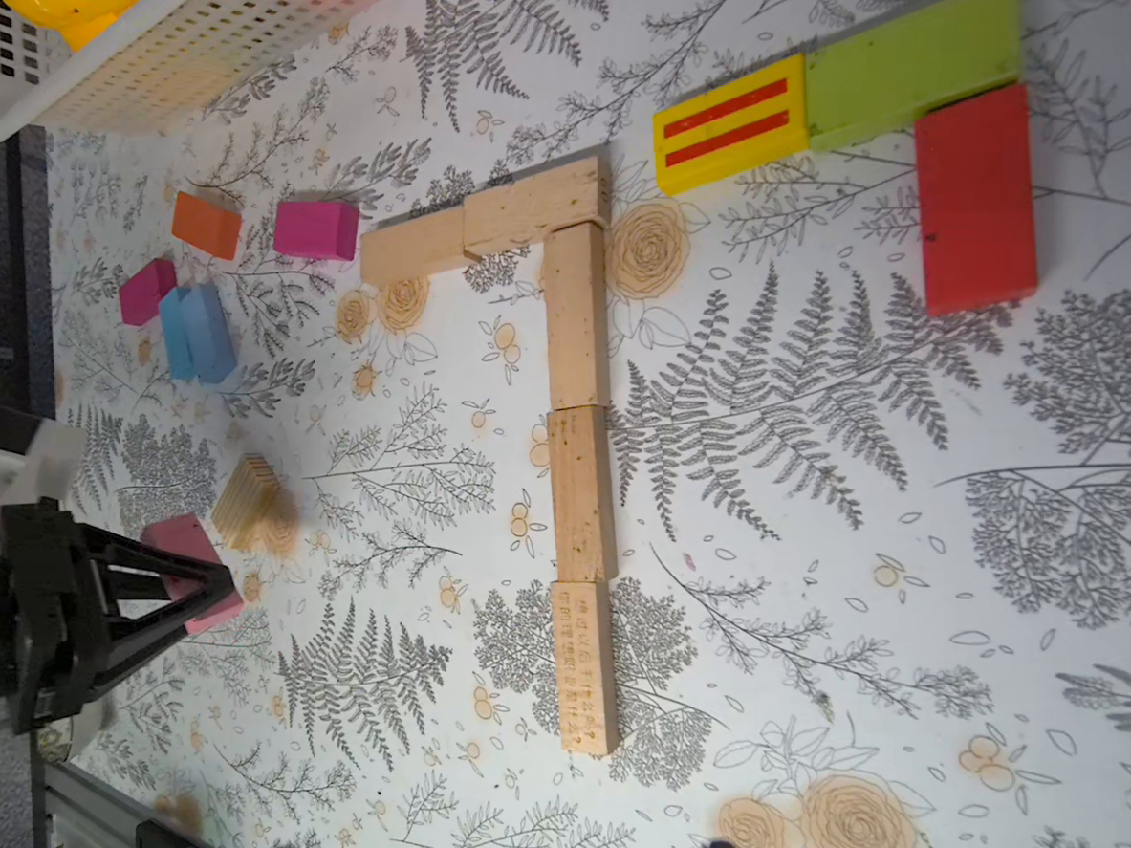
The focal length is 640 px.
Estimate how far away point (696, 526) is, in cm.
28.0
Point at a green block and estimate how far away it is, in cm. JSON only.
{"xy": [939, 54], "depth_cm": 21.2}
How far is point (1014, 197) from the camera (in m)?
0.202
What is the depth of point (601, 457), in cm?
29.4
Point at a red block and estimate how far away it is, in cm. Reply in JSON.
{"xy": [971, 139], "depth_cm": 20.8}
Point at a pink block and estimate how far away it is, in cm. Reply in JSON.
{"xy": [315, 227], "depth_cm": 38.9}
